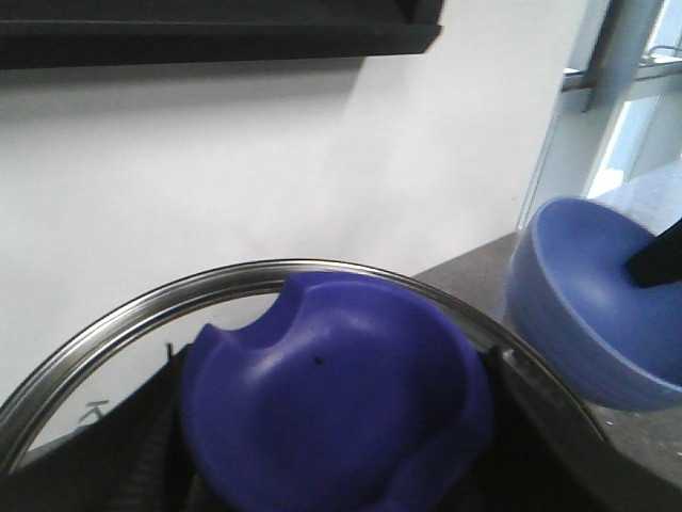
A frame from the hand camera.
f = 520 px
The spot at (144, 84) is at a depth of 34.8 centimeters.
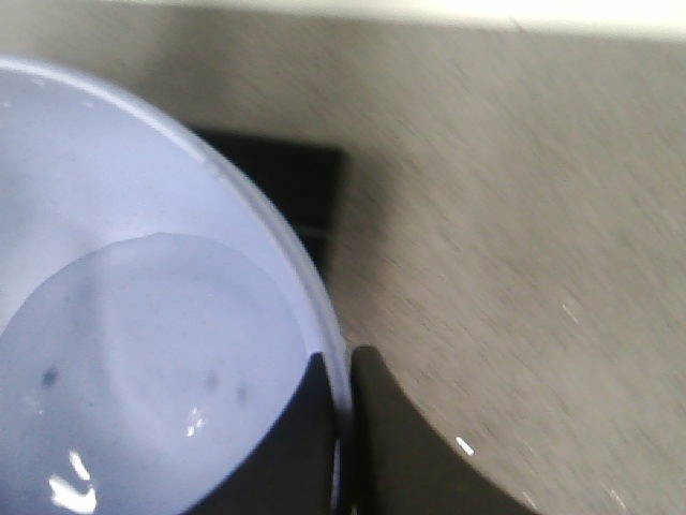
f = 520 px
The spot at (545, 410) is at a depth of 31.6 centimeters.
